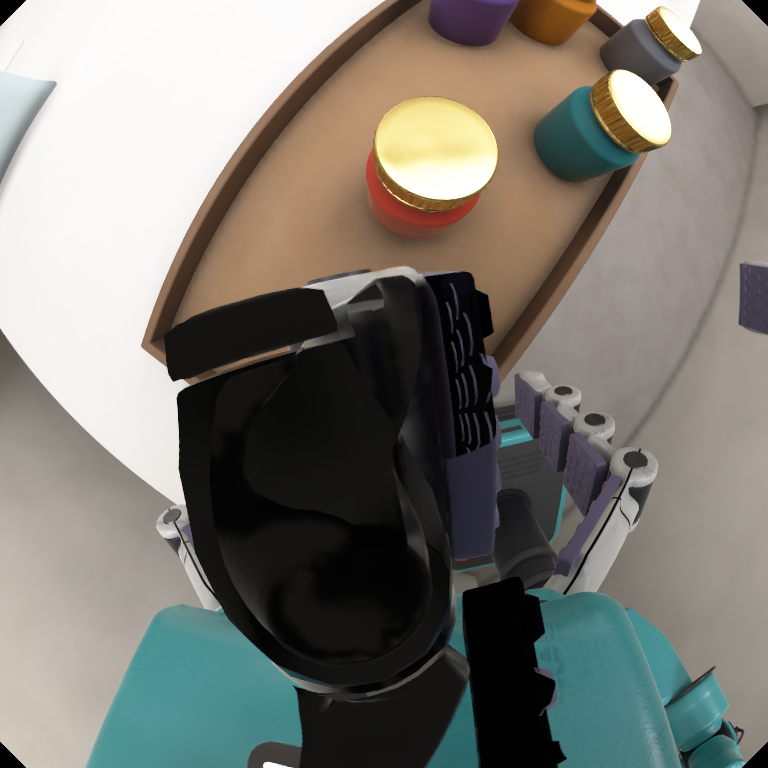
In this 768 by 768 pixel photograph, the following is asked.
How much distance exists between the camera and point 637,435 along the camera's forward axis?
1069mm

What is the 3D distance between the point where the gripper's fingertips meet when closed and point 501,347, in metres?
0.096

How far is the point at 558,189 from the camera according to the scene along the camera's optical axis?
0.169m

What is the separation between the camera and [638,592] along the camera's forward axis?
2.205ft

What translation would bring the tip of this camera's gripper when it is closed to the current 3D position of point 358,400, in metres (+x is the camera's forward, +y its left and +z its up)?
(-0.128, 0.007, 0.014)

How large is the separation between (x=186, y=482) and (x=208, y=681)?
40mm

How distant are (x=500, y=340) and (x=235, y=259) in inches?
7.38

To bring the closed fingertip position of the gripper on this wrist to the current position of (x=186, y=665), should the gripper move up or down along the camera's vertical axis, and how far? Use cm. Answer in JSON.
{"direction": "down", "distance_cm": 2.8}

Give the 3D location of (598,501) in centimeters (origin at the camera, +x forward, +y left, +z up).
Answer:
(6.0, -5.2, -2.8)

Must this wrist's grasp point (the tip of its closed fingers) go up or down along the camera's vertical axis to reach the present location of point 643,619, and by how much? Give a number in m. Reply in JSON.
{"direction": "down", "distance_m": 0.456}

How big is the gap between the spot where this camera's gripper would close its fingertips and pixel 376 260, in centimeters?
10.0

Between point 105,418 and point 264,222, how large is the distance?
0.248 m

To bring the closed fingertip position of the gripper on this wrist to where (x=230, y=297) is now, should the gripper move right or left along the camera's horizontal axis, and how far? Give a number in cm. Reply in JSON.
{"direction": "left", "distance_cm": 10.9}

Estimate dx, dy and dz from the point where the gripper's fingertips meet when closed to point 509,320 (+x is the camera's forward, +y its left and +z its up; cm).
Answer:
(5.1, -8.0, 5.8)

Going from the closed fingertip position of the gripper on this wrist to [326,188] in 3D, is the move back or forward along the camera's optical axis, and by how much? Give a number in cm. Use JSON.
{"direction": "forward", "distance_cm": 2.2}

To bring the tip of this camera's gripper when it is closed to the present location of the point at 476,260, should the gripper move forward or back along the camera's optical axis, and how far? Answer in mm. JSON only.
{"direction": "forward", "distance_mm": 39}

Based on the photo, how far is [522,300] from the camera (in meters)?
0.196

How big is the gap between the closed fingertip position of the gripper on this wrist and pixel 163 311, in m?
0.168

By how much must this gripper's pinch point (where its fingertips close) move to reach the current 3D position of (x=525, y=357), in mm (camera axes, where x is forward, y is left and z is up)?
(829, -465, 103)

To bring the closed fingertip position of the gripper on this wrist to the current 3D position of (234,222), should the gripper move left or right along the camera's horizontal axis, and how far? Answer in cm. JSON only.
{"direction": "left", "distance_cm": 10.5}
